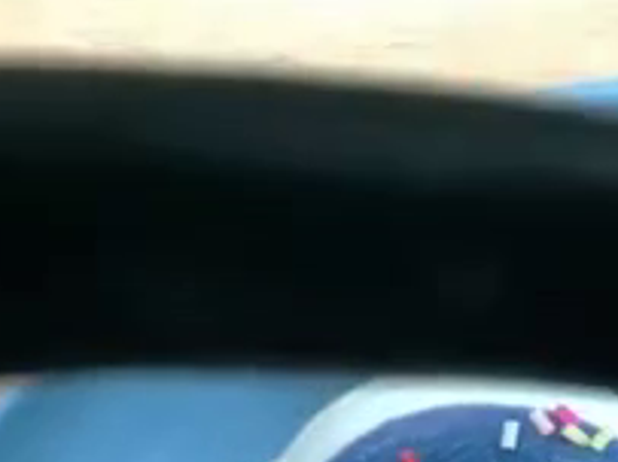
the point at [168, 59] or the point at [549, 360] nearer camera: The point at [549, 360].
point-to-point distance the point at [549, 360]–the point at [363, 460]: 1.3 in.
the point at [363, 460] compared to the point at [345, 47], nearer: The point at [363, 460].
camera depth of the point at [348, 451]: 3.3 in.
